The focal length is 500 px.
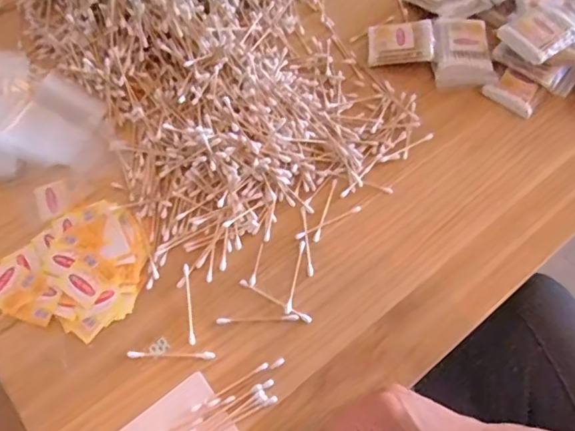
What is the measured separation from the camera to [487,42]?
609mm

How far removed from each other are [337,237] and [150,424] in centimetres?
24.2

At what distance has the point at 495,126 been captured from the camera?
587 millimetres

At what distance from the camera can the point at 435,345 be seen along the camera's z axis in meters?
0.482

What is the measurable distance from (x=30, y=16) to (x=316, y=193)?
0.418 m

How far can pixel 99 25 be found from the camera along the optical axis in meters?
0.549

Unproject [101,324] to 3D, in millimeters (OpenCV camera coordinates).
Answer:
(-169, 99, 453)

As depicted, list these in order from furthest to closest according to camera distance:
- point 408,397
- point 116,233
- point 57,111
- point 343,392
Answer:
point 57,111, point 116,233, point 343,392, point 408,397

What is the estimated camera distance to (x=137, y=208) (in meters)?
0.505

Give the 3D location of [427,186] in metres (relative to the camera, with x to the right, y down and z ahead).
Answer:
(0.154, -0.032, 0.551)

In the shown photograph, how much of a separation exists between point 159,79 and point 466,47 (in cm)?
36.3

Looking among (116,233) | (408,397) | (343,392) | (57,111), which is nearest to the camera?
(408,397)

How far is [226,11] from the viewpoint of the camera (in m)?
0.593

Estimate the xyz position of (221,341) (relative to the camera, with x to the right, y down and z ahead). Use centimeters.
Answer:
(-6.0, 11.4, 45.0)

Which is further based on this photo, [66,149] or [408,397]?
[66,149]

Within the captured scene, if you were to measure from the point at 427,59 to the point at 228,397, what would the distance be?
439mm

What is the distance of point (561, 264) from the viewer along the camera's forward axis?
3.626 ft

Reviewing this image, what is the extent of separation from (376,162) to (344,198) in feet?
0.193

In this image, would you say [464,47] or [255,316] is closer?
[255,316]

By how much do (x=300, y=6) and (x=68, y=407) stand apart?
1.719ft

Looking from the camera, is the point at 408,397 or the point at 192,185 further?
the point at 192,185

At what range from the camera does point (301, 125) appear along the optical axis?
0.527m

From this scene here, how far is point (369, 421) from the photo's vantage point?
33.2cm
